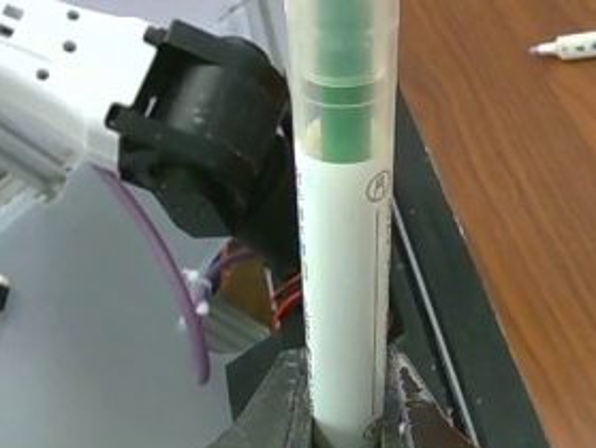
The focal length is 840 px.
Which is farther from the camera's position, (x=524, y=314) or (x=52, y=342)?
(x=52, y=342)

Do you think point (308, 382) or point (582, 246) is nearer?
point (308, 382)

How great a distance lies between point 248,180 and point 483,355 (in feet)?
0.47

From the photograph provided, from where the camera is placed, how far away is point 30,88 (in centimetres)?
40.2

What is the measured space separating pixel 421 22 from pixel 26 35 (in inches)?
10.37

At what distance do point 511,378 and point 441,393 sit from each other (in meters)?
0.04

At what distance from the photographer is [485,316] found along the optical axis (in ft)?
1.33

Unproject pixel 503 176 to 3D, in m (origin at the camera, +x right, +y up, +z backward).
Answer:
(0.109, 0.025, -0.444)

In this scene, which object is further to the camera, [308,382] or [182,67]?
[182,67]

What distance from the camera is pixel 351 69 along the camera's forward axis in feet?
0.27

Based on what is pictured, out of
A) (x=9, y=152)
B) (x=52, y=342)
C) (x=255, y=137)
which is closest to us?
(x=255, y=137)

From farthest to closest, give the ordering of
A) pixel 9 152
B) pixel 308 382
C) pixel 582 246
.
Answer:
pixel 9 152, pixel 582 246, pixel 308 382

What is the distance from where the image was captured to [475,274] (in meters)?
0.42

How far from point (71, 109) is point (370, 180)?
334 millimetres

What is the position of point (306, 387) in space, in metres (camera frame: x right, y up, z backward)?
(0.001, -0.024, -0.122)

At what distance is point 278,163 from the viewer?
452 mm

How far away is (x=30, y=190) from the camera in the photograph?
2.667 ft

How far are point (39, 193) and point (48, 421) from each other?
0.830 feet

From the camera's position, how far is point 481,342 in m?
0.40

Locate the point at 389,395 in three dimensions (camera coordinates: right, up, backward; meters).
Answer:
(0.013, -0.025, -0.119)

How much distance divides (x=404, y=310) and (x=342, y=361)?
1.107 feet

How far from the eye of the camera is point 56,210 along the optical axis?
758 millimetres

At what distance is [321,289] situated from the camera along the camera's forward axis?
3.87 inches
